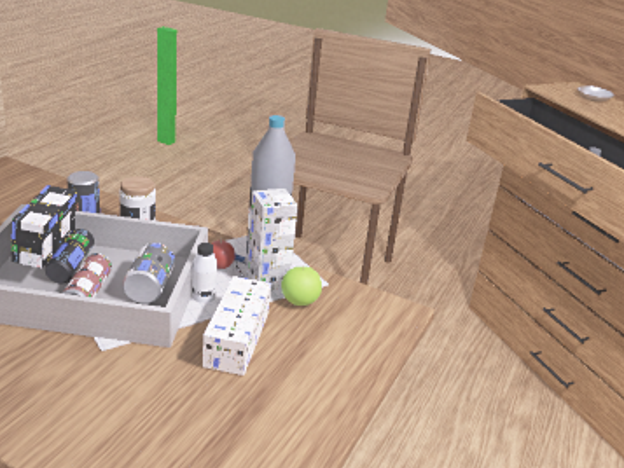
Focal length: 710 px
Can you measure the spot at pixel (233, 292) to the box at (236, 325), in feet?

around 0.3 feet

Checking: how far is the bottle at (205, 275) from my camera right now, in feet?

around 4.4 feet

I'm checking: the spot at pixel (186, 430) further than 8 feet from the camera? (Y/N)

N

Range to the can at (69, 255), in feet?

around 4.5 feet

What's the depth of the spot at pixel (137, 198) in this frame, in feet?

around 4.8 feet

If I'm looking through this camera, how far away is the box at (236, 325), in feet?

around 3.9 feet

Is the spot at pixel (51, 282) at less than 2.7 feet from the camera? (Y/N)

N

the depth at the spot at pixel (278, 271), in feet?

around 4.6 feet

